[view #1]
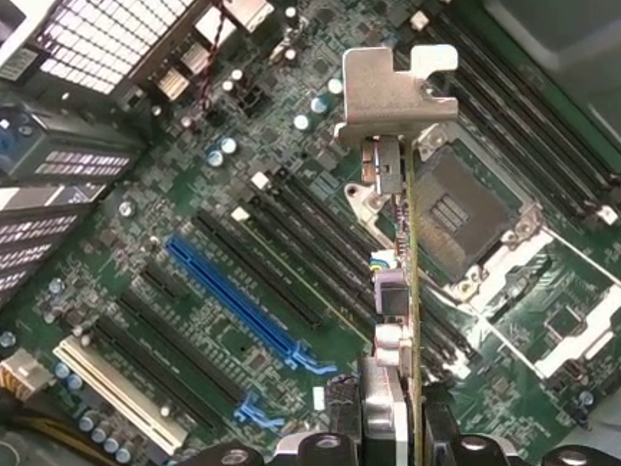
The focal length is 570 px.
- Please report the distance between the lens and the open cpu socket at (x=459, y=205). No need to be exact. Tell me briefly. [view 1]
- Depth: 12 inches.
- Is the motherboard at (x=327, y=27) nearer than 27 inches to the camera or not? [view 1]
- Yes
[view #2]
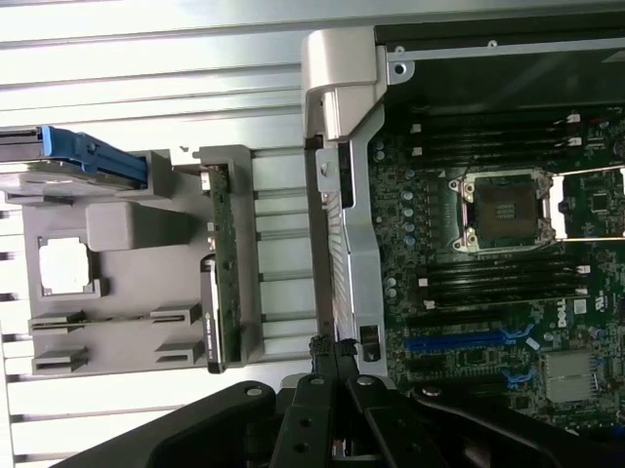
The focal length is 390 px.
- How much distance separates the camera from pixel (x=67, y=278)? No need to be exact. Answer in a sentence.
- That's 14 inches.
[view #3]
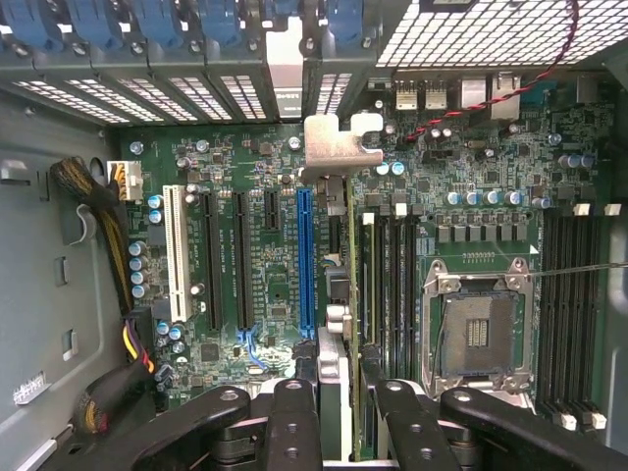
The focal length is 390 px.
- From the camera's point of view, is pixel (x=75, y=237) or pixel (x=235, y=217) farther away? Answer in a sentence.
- Pixel (x=235, y=217) is more distant.
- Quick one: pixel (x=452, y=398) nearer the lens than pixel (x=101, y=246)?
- Yes
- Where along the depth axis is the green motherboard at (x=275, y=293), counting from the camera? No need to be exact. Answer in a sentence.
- It's about 10 inches away.
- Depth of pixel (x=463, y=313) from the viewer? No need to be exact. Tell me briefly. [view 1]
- Estimated at 12 inches.
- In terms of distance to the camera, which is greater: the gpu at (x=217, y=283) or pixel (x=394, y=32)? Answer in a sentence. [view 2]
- The more distant is the gpu at (x=217, y=283).
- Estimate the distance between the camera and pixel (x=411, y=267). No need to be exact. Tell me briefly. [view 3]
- Depth: 10 inches.
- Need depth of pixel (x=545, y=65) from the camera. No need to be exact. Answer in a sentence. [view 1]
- It's roughly 12 inches from the lens.
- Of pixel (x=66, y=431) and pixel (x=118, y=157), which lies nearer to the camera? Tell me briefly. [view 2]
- Pixel (x=118, y=157), I think.
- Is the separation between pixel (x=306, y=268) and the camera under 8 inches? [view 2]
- No
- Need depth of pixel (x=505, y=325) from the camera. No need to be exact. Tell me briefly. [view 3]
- Approximately 10 inches.
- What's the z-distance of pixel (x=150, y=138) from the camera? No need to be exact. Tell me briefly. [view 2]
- Depth: 15 inches.
